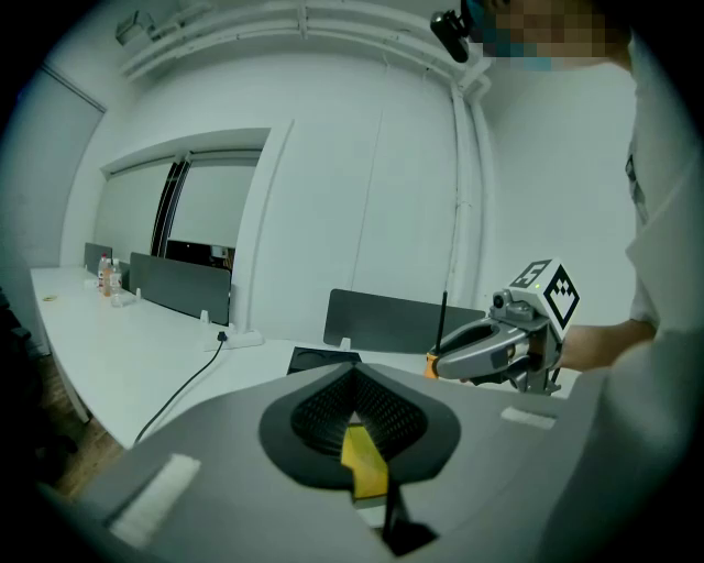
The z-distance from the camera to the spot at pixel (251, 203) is 66.3 cm.
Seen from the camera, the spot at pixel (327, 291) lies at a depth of 75.3 cm.
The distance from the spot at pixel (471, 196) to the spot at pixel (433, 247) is 37.4 cm.
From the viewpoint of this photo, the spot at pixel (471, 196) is 73.6 cm away.
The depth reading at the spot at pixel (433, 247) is 80.9 cm.
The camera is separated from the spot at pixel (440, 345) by 18.2 cm.
